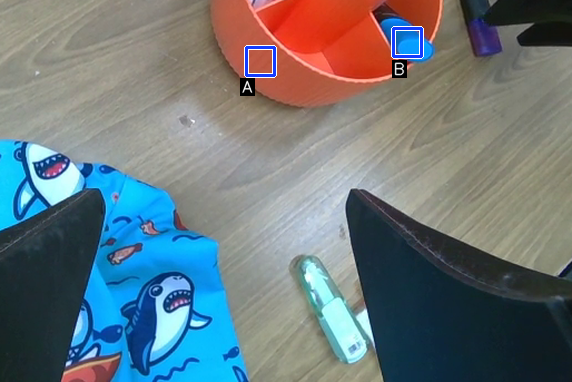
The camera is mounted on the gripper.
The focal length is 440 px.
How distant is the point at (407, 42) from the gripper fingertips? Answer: 0.181 metres
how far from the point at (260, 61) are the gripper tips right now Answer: 0.152 metres
